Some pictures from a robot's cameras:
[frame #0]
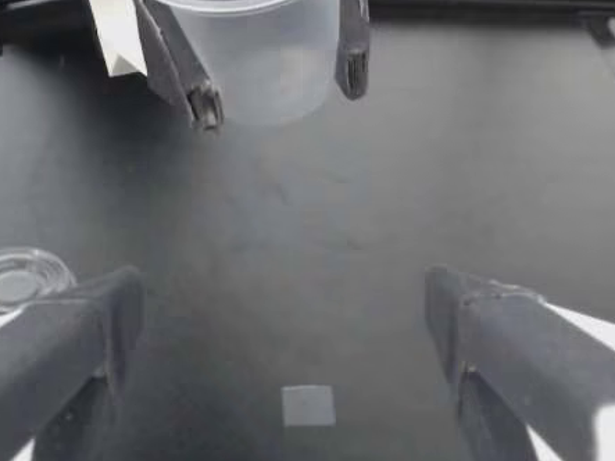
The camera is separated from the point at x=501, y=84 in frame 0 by 18.9 in.
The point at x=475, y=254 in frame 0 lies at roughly 14.9 in from the camera.
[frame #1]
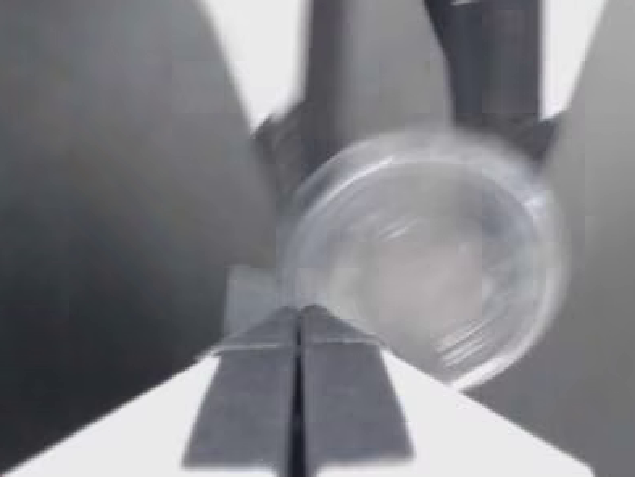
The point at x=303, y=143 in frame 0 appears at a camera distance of 17.0 in.
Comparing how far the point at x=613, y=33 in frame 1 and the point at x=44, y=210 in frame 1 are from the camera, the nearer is the point at x=44, y=210 in frame 1.
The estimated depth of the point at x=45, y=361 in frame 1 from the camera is 8.7 in.
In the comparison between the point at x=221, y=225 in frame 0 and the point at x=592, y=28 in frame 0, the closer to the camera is the point at x=221, y=225 in frame 0.
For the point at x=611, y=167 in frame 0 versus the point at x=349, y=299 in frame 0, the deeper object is the point at x=611, y=167 in frame 0.
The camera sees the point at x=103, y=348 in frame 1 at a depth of 9.0 in.
